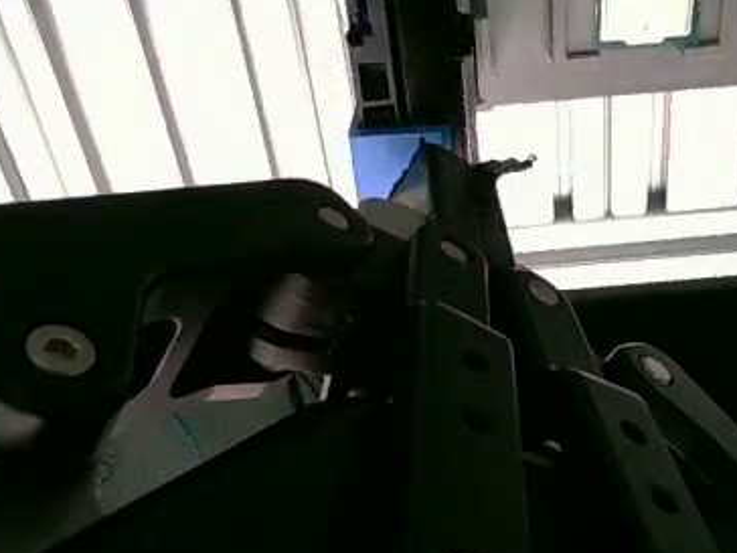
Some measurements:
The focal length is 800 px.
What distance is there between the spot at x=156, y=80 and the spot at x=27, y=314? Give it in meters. Roughly 0.268 meters.
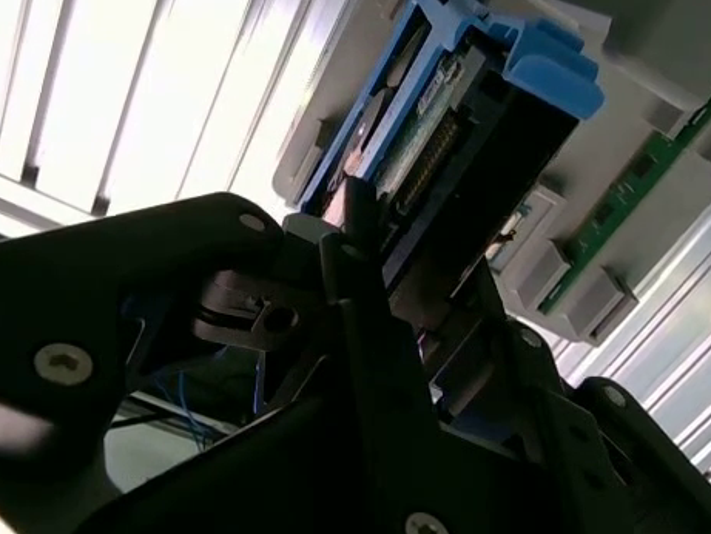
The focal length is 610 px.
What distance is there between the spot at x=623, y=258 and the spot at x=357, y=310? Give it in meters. Roughly 0.276 meters.
